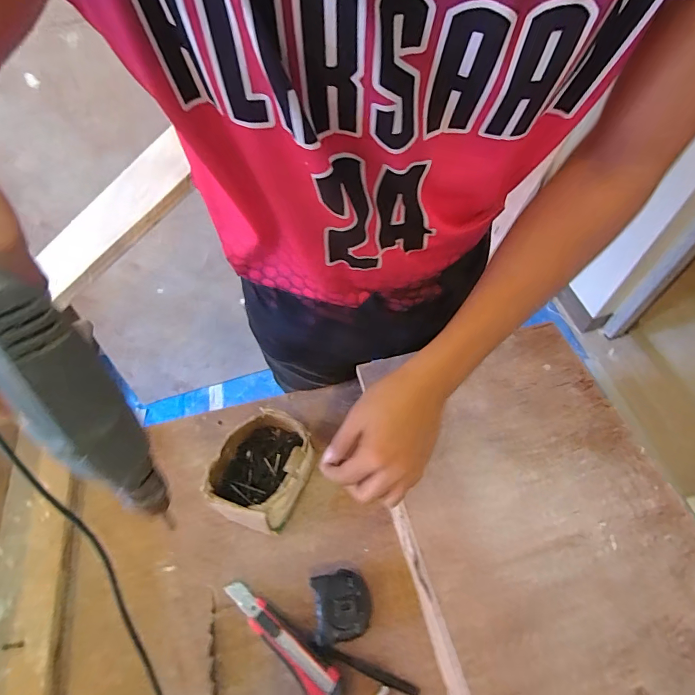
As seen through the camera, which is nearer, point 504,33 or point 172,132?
point 504,33

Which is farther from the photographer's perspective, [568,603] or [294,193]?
[568,603]

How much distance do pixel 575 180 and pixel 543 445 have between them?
0.298 metres

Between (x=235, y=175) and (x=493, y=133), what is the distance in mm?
177

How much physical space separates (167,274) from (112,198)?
2.023 feet

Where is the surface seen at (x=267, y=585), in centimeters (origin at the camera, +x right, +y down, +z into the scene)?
(-9.9, 29.4, 48.9)

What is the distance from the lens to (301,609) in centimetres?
47.2

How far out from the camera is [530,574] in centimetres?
39.5

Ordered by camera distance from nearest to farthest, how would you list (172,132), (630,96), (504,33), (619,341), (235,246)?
(504,33) → (630,96) → (235,246) → (172,132) → (619,341)

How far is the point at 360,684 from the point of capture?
42.8 centimetres

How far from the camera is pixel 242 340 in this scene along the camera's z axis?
1.433m

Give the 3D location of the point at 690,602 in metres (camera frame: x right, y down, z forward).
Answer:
(0.327, 0.244, 0.377)

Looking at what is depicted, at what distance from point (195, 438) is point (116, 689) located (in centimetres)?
29.3

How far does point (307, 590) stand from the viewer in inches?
19.10

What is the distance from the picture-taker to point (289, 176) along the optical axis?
0.265m

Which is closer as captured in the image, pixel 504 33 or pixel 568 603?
pixel 504 33

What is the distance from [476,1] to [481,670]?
485 mm

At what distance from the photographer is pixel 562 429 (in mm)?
486

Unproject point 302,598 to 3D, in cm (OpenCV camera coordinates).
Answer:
(-5.5, 30.5, 47.9)

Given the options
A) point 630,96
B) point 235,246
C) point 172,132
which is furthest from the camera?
point 172,132

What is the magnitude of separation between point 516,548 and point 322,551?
238mm

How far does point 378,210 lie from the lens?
30.9 centimetres

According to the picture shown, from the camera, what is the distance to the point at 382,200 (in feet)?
1.000
